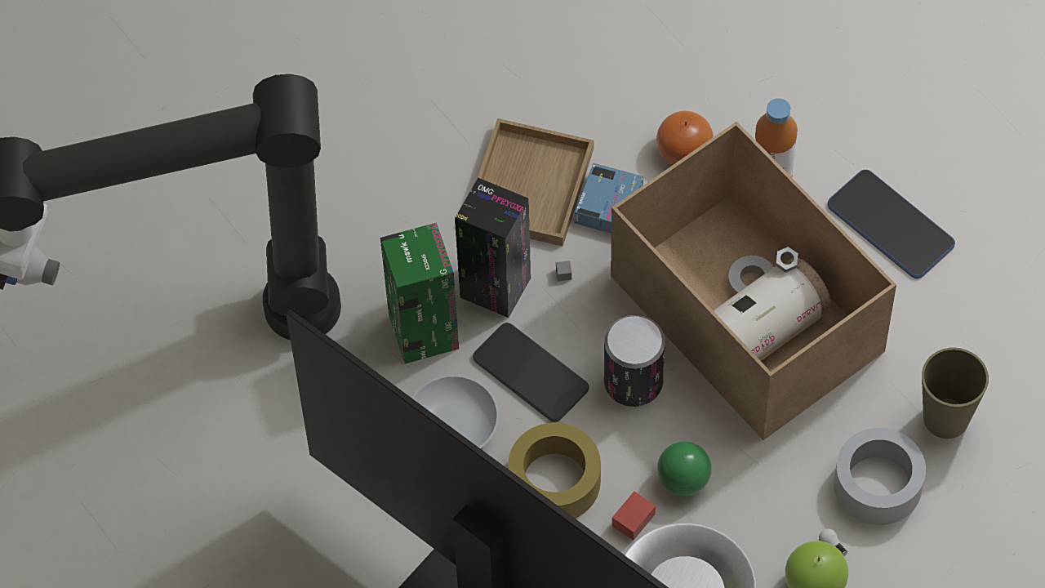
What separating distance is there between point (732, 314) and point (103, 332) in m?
0.80

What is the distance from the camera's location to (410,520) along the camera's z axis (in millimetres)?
3784

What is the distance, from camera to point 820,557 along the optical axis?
3.78 m

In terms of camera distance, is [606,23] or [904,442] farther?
[606,23]

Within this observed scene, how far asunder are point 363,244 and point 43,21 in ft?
1.84

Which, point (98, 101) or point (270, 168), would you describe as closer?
point (270, 168)

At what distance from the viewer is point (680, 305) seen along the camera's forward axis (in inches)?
154.06

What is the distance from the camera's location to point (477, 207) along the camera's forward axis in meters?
3.89

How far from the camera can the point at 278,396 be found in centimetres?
398.8

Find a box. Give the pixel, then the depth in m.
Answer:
[420,292], 3.865 m

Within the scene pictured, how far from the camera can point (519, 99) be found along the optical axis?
4.20m

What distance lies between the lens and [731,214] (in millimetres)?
4103

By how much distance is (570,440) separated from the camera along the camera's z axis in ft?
12.79

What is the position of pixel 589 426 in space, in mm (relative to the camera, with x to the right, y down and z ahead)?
(84, 165, 3960)

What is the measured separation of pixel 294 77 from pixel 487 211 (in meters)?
0.35

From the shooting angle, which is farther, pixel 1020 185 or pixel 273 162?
pixel 1020 185

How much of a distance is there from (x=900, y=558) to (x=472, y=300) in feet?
2.07

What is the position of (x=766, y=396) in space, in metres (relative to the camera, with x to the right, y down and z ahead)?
(0.294, 0.124, 3.849)
